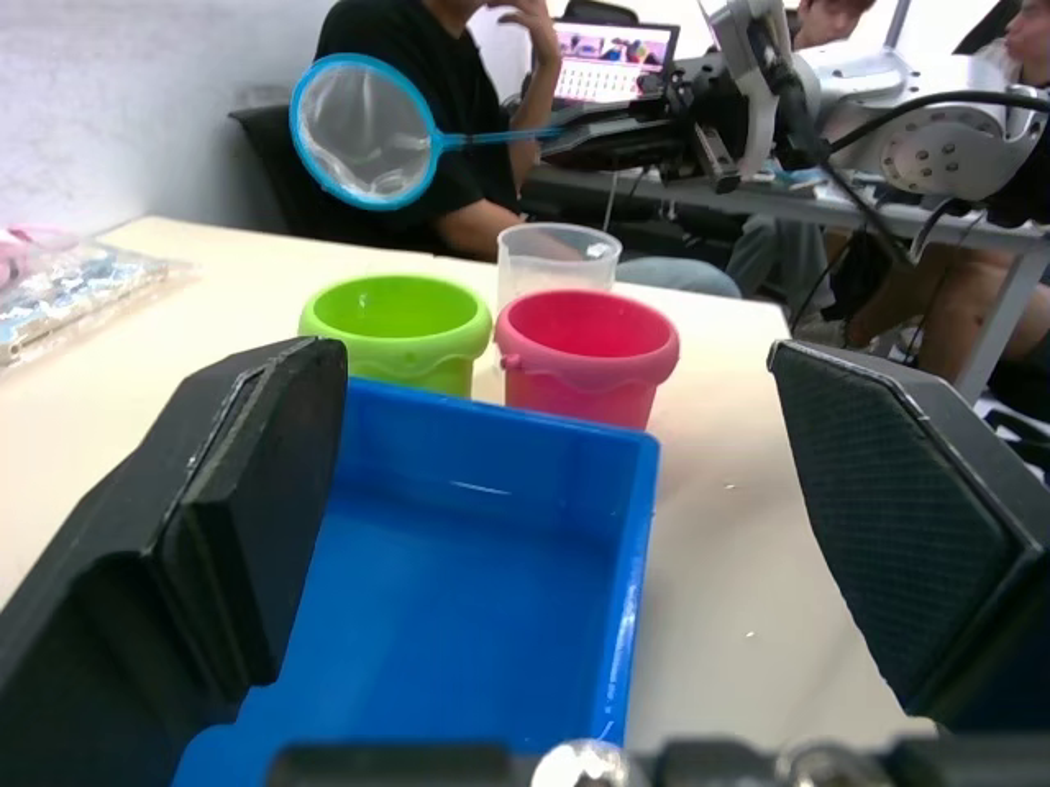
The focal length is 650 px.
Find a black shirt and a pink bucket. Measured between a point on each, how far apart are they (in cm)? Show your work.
Black shirt: pixel (396, 31), depth: about 95.6 cm
Pink bucket: pixel (566, 373), depth: about 35.6 cm
Offset across the image: about 56.5 cm
Depth offset = 95.6 - 35.6 = 60.0 cm
Total distance = sqrt(offset across the image^2 + depth offset^2) = sqrt(56.5^2 + 60.0^2) = 82.4 cm
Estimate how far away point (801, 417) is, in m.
0.09
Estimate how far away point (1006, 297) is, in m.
1.08
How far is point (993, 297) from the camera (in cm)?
115.9
